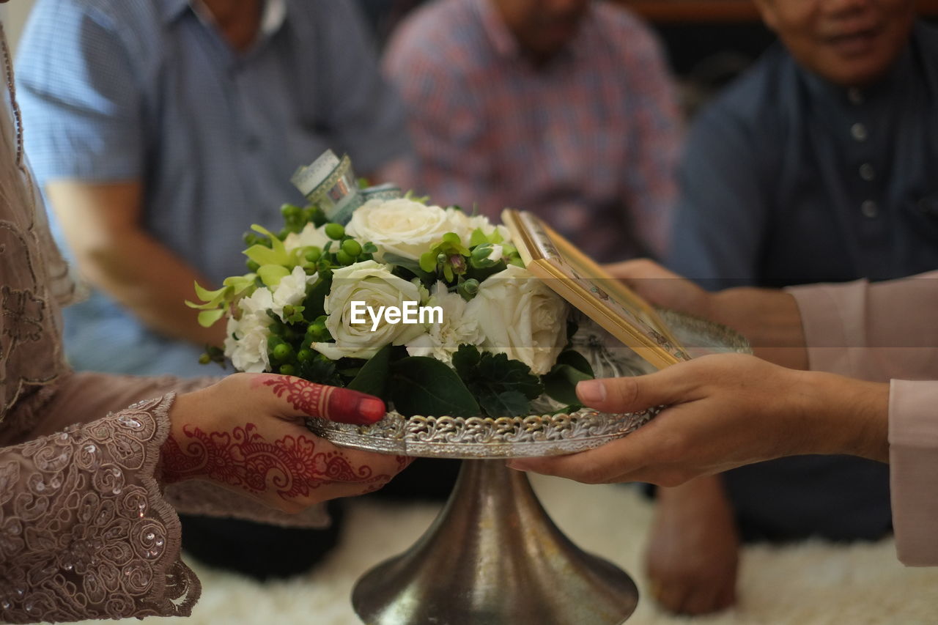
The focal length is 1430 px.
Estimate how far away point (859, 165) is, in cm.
129.2
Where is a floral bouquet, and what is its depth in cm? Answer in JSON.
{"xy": [398, 310], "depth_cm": 83.6}
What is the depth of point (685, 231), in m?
1.39
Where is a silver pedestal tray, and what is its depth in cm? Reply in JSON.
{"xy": [506, 511], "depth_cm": 92.9}
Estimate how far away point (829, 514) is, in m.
1.23
